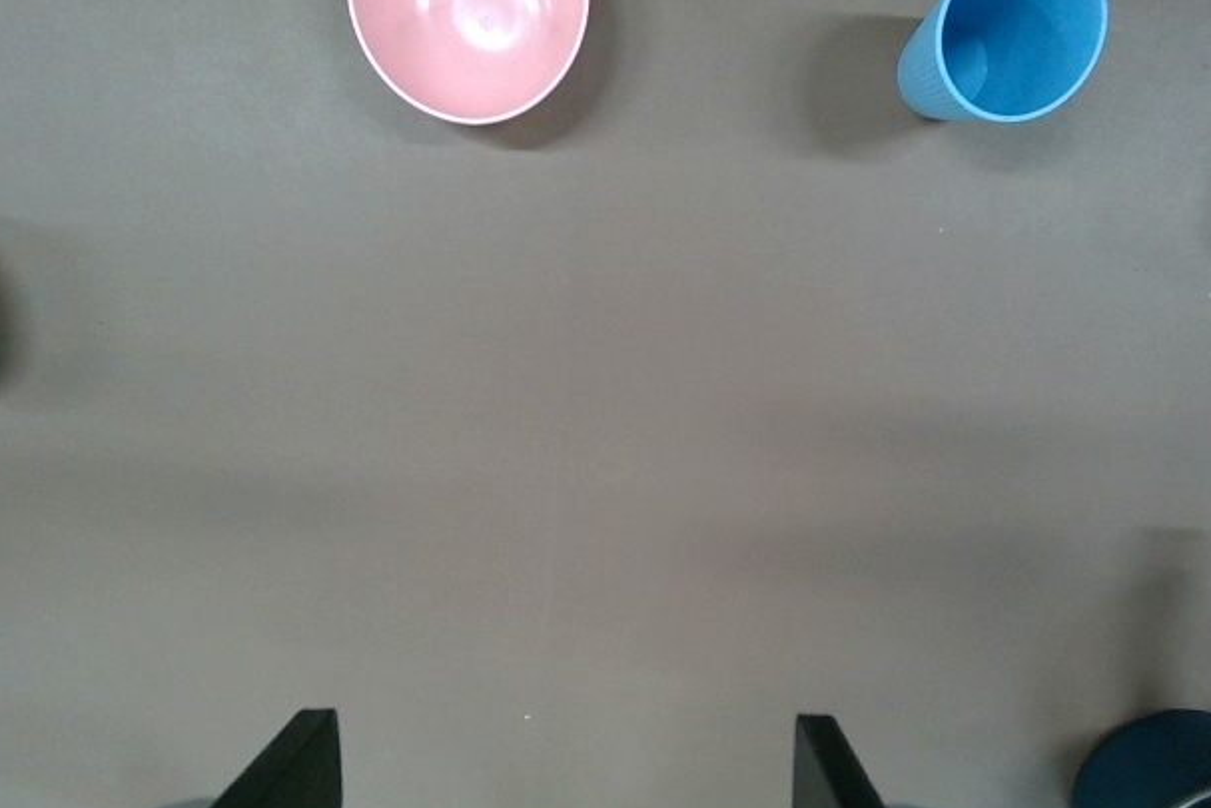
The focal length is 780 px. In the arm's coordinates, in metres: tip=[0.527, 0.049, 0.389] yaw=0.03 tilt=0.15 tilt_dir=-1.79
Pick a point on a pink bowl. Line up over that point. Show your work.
Pink bowl: at (471, 42)
Where the gripper would land: (624, 390)
Offset right in the picture ≈ -0.089 m
Offset up in the picture ≈ 0.220 m
Picture right, in the arm's axes = (cos(yaw), sin(yaw)) = (cos(0.03), sin(0.03)) = (1.000, 0.030)
Picture up, in the arm's axes = (-sin(yaw), cos(yaw)) = (-0.030, 1.000)
Move = offset right · picture right + offset up · picture up = -0.089 · (1.000, 0.030) + 0.220 · (-0.030, 1.000) = (-0.096, 0.217) m
Target = tip + move = (0.527, 0.049) + (-0.096, 0.217) = (0.431, 0.266) m
Length of the move = √((-0.096)² + 0.217²) = 0.237 m
Lined up to begin with (within 0.02 m)? 0.237 ≥ 0.02, so no
